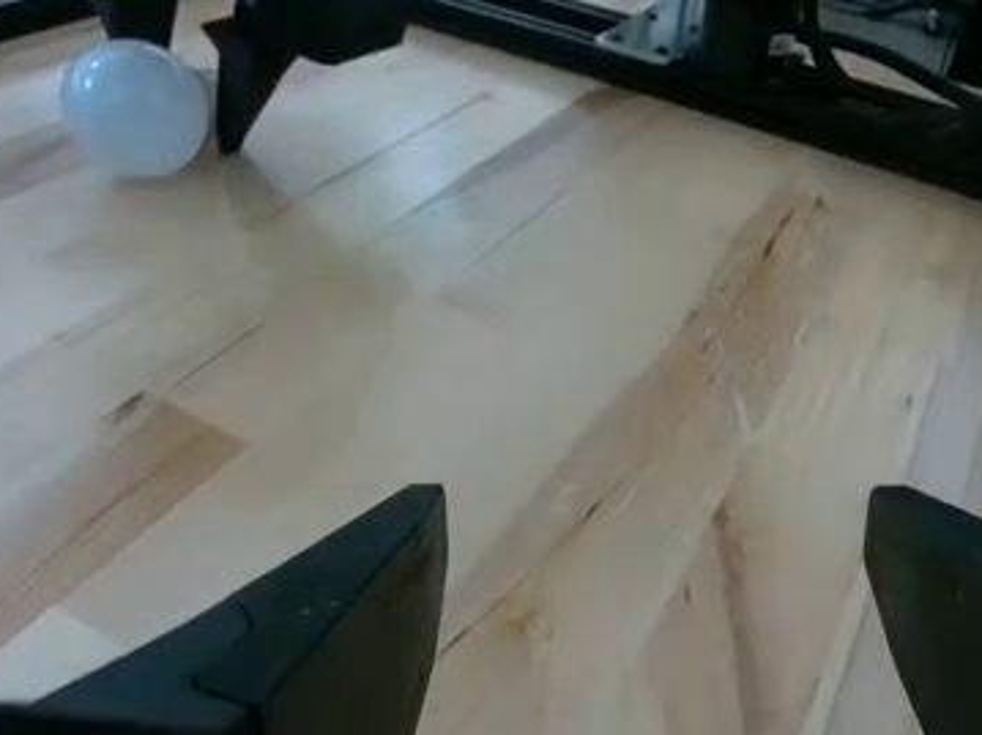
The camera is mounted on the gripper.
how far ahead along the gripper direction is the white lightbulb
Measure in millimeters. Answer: 287 mm
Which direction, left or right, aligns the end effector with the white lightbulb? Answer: Left
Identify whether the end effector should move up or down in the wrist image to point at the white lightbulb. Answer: Up
